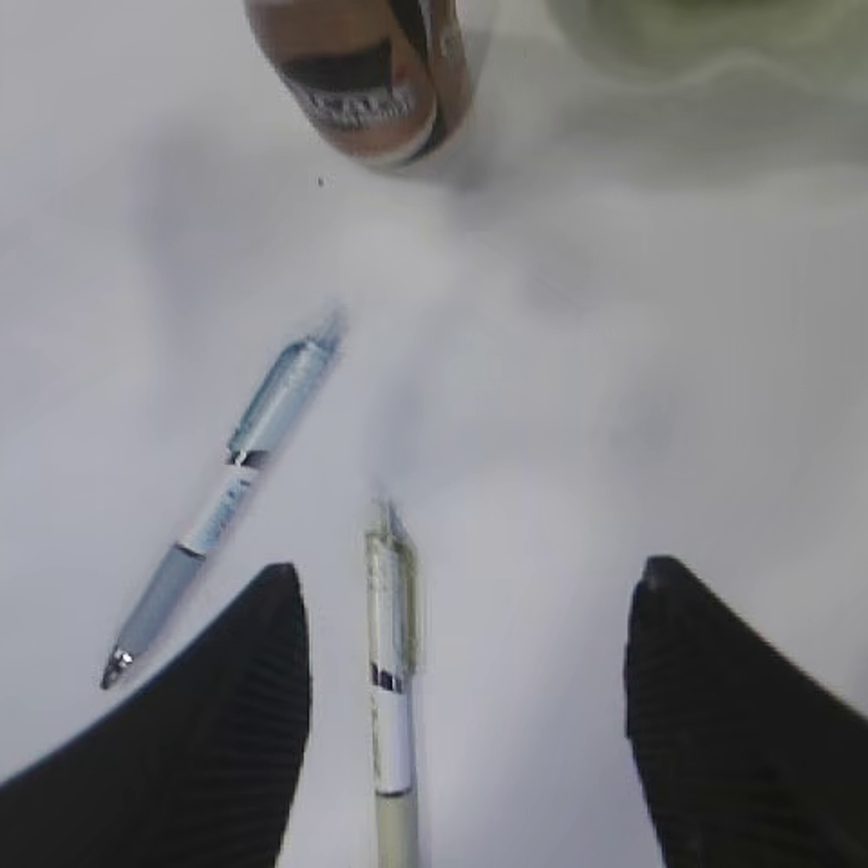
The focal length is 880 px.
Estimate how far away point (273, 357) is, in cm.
31.8
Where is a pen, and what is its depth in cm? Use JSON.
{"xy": [299, 369], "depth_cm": 30.9}
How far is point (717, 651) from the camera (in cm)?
9.1
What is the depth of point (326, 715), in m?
0.302
